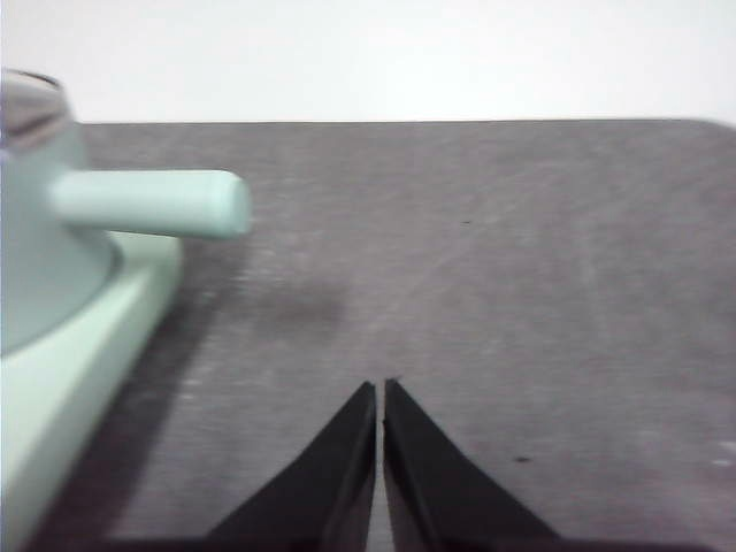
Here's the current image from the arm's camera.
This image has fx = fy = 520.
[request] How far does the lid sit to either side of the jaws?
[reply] 149 millimeters to the left
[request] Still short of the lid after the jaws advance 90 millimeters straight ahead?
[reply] Yes
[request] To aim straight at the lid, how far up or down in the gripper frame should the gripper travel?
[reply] 56 millimeters up
